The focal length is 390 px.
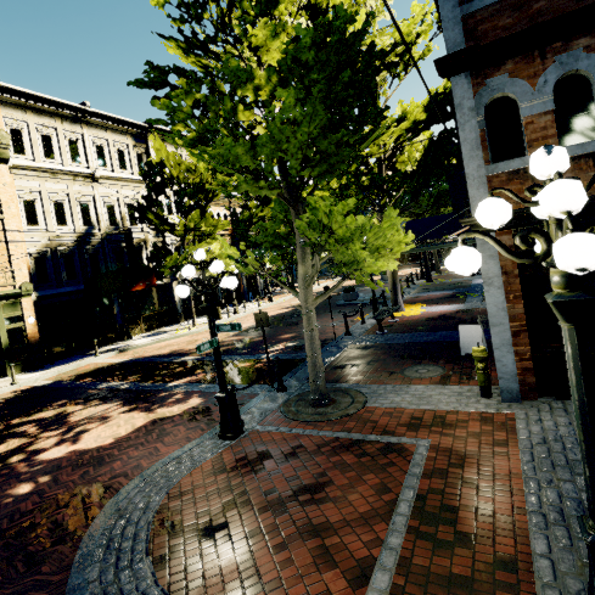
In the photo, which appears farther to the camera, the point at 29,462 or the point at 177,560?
the point at 29,462

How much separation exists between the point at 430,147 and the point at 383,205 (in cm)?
313

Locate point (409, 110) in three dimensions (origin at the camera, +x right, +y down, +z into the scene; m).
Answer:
(4.93, -8.41, 17.42)

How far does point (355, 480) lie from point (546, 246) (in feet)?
13.6

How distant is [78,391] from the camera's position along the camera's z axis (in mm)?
13274

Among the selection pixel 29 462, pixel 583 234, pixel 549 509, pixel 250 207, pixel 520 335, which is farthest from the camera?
pixel 250 207

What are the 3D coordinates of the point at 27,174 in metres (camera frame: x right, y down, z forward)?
(-14.00, -6.37, 18.51)

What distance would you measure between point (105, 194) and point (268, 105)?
19483mm

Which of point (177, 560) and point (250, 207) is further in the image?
point (250, 207)

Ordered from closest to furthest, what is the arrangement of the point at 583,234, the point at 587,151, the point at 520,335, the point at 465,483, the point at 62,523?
the point at 583,234 < the point at 465,483 < the point at 62,523 < the point at 587,151 < the point at 520,335

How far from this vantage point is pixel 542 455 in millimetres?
5795

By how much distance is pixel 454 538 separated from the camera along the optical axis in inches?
179

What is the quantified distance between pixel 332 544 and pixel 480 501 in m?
1.86

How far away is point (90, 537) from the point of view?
5326 millimetres

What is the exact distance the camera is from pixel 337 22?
20.1ft

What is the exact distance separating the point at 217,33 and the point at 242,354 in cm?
1068

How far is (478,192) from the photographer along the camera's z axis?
7.12 m

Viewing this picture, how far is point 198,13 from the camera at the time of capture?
26.1ft

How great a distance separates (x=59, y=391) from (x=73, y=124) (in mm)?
16196

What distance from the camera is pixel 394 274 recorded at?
17.8 m

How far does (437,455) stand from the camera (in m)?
6.16

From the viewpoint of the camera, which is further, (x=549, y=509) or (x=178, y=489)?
(x=178, y=489)

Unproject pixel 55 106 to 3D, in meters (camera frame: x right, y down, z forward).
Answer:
(-13.57, -10.72, 19.93)
